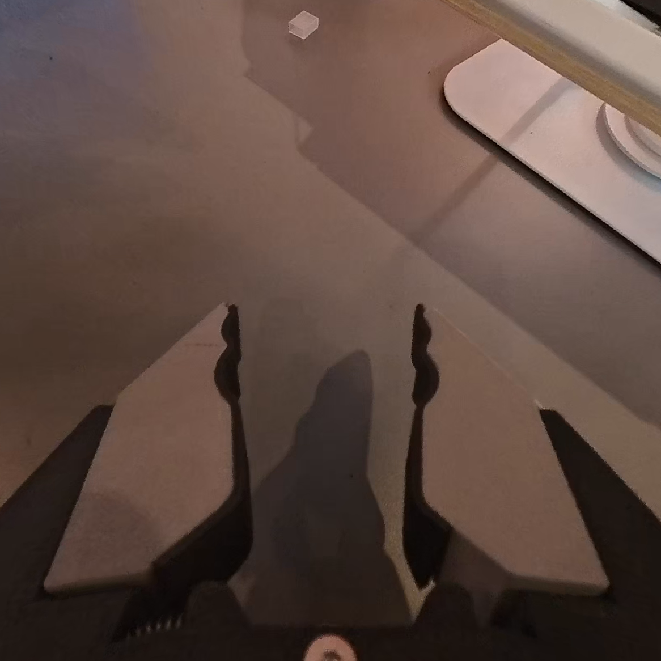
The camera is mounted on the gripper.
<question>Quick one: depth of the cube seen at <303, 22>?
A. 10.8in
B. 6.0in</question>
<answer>A. 10.8in</answer>
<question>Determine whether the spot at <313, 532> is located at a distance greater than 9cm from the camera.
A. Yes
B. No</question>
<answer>A. Yes</answer>
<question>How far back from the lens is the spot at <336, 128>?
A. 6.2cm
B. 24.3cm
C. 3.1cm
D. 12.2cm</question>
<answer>B. 24.3cm</answer>
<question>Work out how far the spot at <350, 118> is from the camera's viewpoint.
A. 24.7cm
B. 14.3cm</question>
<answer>A. 24.7cm</answer>
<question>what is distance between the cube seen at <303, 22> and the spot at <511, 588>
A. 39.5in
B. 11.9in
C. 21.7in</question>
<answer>B. 11.9in</answer>
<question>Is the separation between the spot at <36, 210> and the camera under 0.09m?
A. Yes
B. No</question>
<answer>B. No</answer>
